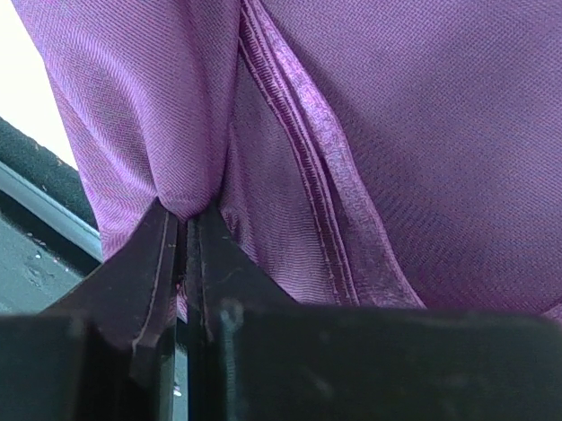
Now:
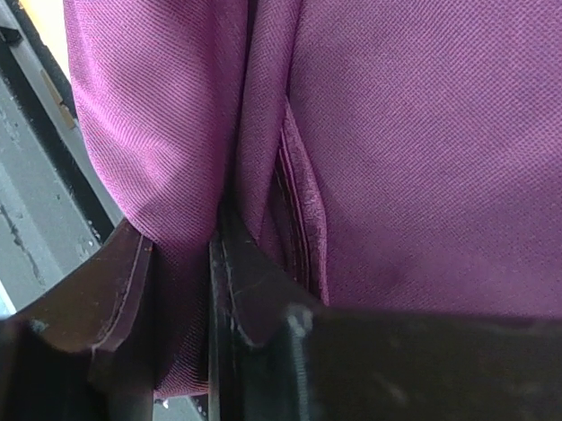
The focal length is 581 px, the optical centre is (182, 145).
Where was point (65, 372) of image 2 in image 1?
on the gripper
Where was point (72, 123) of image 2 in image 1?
out of view
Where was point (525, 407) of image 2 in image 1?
on the gripper
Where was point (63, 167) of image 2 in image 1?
out of view
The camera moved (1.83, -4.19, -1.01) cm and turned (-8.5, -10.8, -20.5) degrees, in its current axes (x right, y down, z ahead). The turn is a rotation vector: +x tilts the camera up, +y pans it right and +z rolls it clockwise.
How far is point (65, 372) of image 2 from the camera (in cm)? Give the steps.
Same point in image 1: it moves with the camera, so can't triangulate
Depth ~ 4.4 cm
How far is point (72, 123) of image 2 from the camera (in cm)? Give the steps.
Same point in image 1: out of view, so can't triangulate
Depth ~ 23.9 cm
